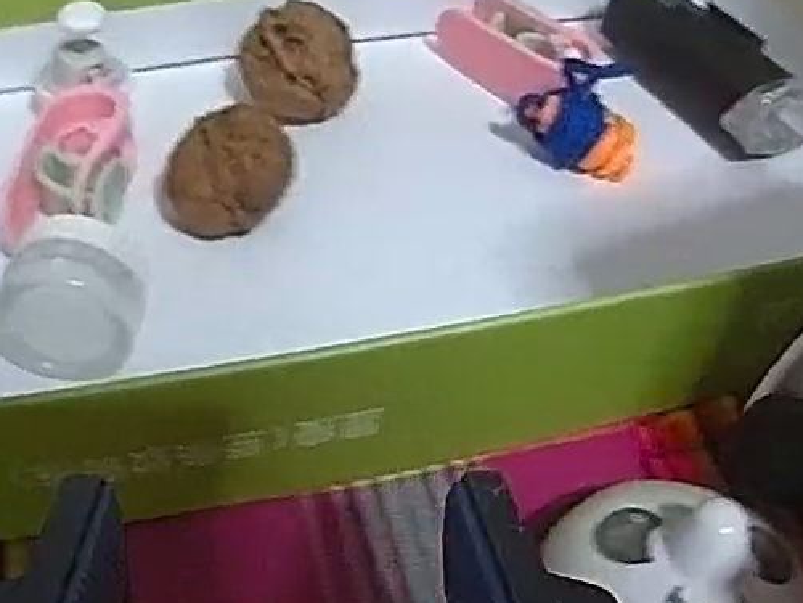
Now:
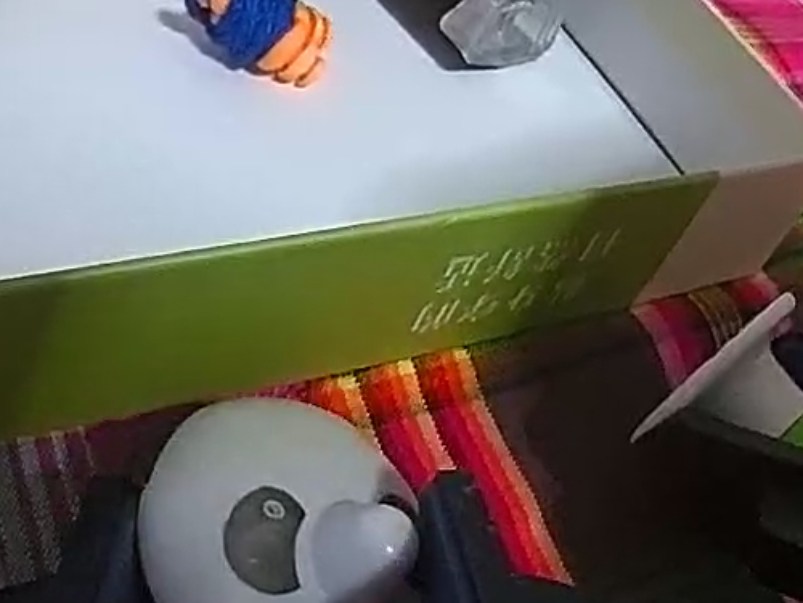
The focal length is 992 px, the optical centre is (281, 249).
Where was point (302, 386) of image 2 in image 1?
[649, 419]
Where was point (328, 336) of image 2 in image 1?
[663, 376]
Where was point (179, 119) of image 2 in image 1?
[520, 213]
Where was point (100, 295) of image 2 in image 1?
[518, 336]
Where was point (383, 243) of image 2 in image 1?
[718, 291]
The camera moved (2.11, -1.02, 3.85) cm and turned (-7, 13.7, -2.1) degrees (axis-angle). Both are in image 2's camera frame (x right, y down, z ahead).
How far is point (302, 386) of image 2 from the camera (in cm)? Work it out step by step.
In image 1: (649, 419)
Lens distortion: too large to triangulate
Depth ≈ 15.2 cm
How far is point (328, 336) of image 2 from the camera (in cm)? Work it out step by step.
In image 1: (663, 376)
Lens distortion: too large to triangulate
Depth ≈ 14.2 cm
